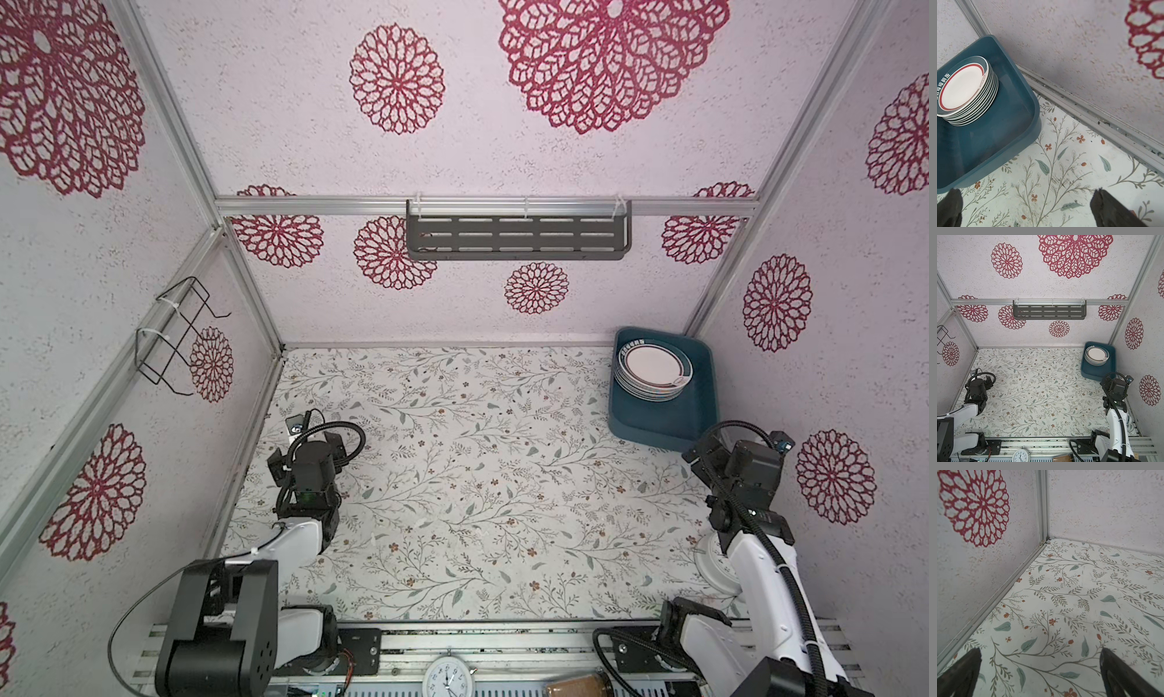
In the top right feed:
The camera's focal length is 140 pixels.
Forward gap along the gripper's axis between gripper tips and the bin at (984, 136)? Tell me briefly.
Answer:
22.1 centimetres more.
If I wanted my jaws lined up with the bin at (984, 136), how far would I slide sideways? Answer in a sentence.
Answer:
That's 10.8 centimetres left.
For this image, determine the depth of the plates at (964, 89). Tell me briefly.
Answer:
Approximately 37.4 centimetres.
hmm, the plates at (964, 89)... left of my hand or right? Tell me briefly.
Answer:
Left for the plates at (964, 89).
